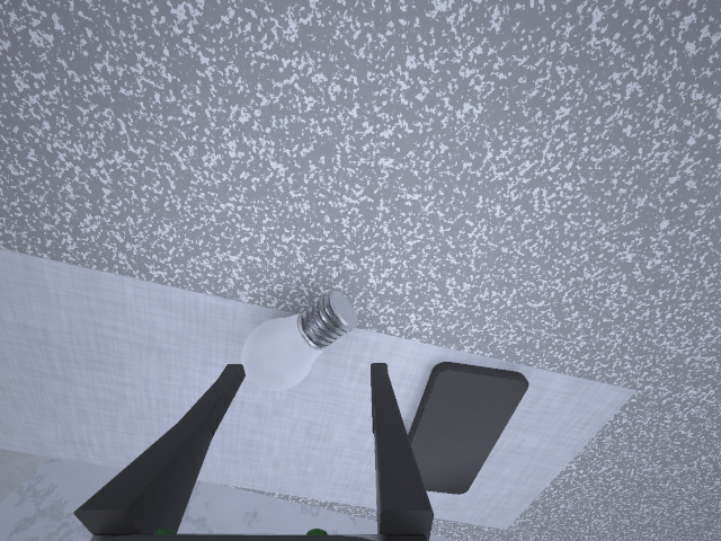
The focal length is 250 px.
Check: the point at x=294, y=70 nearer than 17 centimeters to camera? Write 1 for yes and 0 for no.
1

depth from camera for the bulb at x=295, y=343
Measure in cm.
~14.2 centimeters.

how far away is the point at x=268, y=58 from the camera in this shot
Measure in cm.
~12.1 centimeters.

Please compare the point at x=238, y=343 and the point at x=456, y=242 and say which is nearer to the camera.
The point at x=456, y=242.

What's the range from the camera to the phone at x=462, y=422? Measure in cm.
~20.5 centimeters.

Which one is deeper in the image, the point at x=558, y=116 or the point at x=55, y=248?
The point at x=55, y=248.

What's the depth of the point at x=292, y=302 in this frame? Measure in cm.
~17.4 centimeters.

